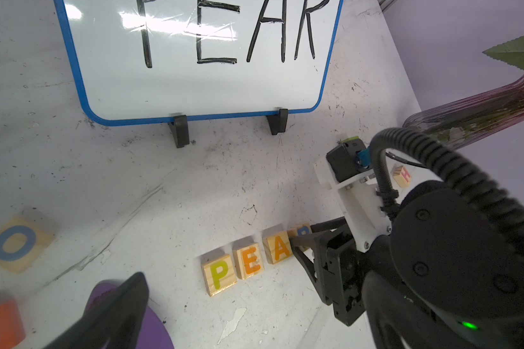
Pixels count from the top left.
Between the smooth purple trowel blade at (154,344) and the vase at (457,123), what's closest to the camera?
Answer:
smooth purple trowel blade
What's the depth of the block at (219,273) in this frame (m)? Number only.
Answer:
0.224
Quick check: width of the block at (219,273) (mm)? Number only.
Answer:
30
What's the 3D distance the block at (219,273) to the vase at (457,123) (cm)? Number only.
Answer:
49.8
